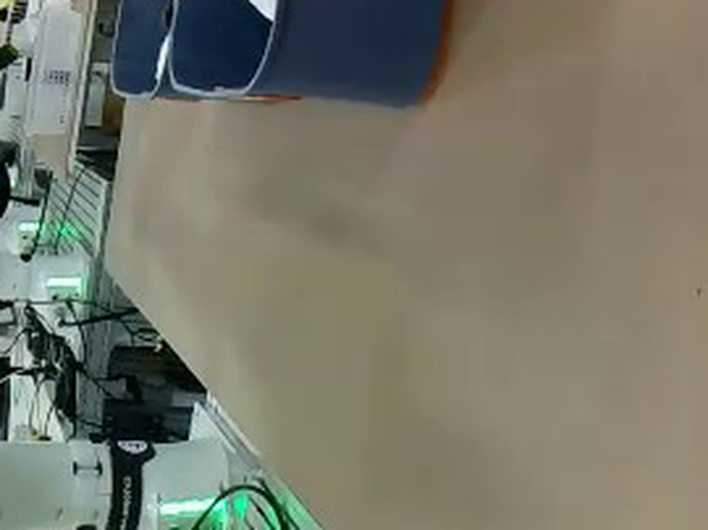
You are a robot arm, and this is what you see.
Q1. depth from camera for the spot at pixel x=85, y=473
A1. 107.5 centimeters

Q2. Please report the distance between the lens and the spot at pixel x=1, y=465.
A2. 100.6 centimeters

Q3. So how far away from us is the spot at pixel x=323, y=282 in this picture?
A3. 60.0 centimeters

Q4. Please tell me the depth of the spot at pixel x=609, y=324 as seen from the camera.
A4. 36.1 centimeters

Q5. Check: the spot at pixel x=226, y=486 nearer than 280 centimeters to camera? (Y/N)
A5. Y

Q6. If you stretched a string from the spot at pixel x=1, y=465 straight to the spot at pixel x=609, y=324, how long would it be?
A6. 84.0 centimeters

